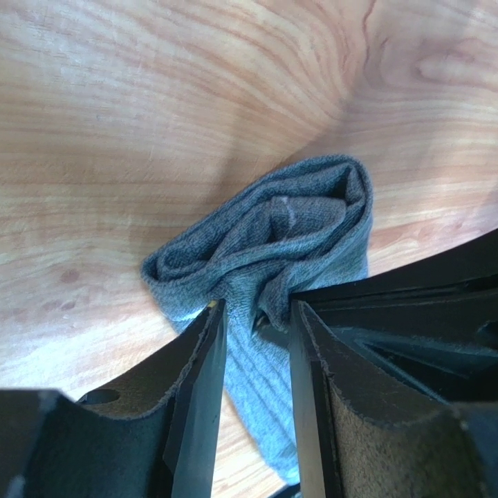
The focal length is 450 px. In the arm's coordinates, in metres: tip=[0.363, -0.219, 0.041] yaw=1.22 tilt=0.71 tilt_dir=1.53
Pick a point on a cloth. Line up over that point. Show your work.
Cloth: at (277, 246)
Going straight down, the gripper lands at: (241, 295)
Offset right in the image ≈ 0.013 m
Offset up in the image ≈ 0.017 m
Image right, in the arm's axes = (cos(yaw), sin(yaw)) = (cos(1.22), sin(1.22)) = (0.344, 0.939)
Image up, in the arm's axes = (-sin(yaw), cos(yaw)) = (-0.939, 0.344)
Move = offset right × image right + offset up × image up = 0.013 × (0.344, 0.939) + 0.017 × (-0.939, 0.344) = (-0.011, 0.018) m
Goal = tip + move = (0.363, -0.219) + (-0.011, 0.018) = (0.352, -0.201) m
Length of the move = √((-0.011)² + 0.018²) = 0.021 m
Lined up before moving (within 0.02 m)? 0.021 ≥ 0.02, so no
